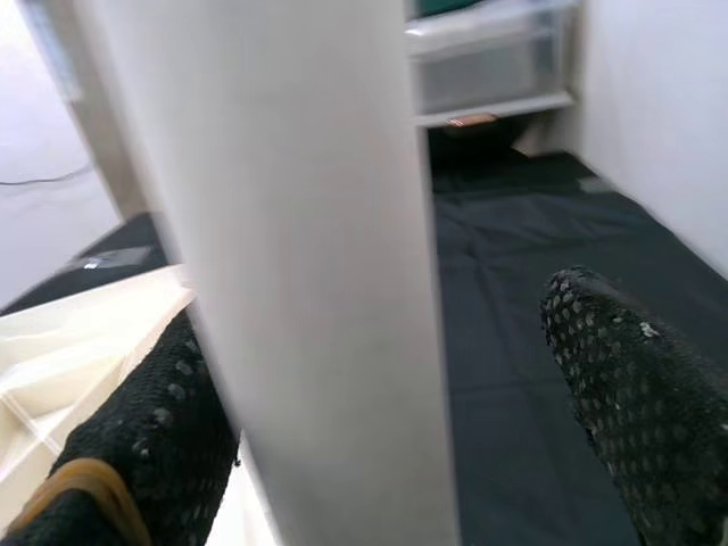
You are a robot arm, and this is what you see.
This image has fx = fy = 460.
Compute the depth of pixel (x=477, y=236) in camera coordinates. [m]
0.566
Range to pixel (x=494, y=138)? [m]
0.820
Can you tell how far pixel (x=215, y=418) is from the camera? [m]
0.068
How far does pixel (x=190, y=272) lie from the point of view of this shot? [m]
0.059
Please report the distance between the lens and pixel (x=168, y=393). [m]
0.063
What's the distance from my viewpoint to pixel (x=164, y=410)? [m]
0.061
